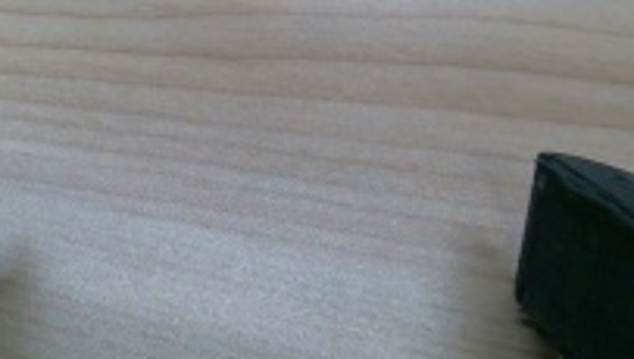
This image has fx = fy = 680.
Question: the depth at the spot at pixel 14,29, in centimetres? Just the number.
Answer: 11.7

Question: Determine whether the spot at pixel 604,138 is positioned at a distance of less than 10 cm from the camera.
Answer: no

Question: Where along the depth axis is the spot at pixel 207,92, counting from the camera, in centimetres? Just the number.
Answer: 11.8

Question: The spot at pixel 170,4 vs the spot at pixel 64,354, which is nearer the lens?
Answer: spot at pixel 64,354

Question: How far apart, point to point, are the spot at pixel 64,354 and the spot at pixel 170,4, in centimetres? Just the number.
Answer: 6.7

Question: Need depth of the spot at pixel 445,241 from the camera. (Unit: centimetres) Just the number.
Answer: 11.2

